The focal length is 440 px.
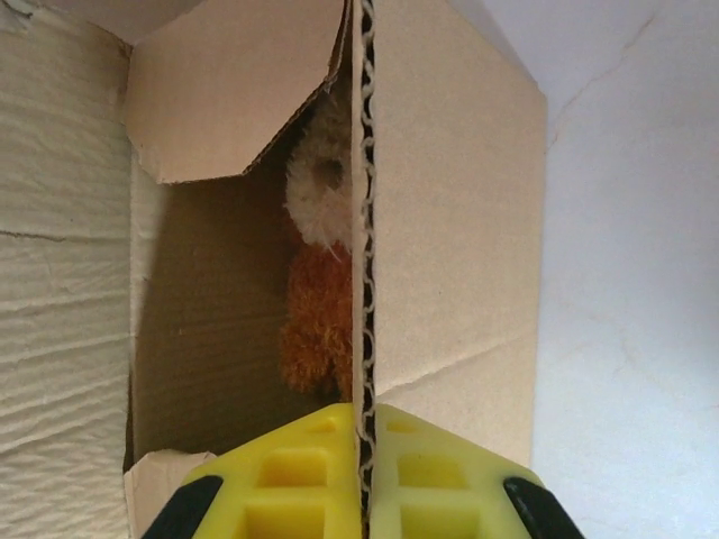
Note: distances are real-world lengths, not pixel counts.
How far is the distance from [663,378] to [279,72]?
0.217 meters

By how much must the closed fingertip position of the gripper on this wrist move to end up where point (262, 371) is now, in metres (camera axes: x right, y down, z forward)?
(-0.052, 0.021, 0.143)

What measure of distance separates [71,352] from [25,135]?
3.19 inches

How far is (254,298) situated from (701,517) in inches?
9.27

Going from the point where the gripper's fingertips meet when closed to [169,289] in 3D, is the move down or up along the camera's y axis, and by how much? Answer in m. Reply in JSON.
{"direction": "up", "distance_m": 0.025}

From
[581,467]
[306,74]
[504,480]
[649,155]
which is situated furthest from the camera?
[581,467]

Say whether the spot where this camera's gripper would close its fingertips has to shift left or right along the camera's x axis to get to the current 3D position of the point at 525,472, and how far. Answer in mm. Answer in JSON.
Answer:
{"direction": "right", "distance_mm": 24}

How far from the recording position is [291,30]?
12.8cm

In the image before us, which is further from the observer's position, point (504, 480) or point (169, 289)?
point (169, 289)

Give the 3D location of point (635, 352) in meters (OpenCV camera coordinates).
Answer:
(0.137, 0.041, 0.216)

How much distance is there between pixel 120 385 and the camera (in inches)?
7.24

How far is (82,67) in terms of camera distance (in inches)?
6.53

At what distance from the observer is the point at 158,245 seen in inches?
7.58

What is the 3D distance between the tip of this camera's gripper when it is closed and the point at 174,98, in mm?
131

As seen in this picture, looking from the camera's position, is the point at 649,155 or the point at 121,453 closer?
the point at 121,453

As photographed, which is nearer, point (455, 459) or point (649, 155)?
point (455, 459)

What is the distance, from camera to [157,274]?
0.633ft

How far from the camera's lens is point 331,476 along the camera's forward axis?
0.217 feet

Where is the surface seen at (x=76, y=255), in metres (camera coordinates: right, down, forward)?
(-0.108, -0.005, 0.169)

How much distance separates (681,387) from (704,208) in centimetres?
8.4

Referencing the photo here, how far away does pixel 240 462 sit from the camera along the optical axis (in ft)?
0.226

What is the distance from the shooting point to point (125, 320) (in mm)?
184

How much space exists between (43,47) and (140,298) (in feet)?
0.324

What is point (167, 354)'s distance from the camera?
0.650 ft

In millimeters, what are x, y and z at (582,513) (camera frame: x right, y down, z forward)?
(120, 131, 233)

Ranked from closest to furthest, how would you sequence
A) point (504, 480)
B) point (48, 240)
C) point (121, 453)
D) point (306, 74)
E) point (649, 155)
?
point (504, 480)
point (306, 74)
point (48, 240)
point (121, 453)
point (649, 155)

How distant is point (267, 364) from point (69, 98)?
0.151m
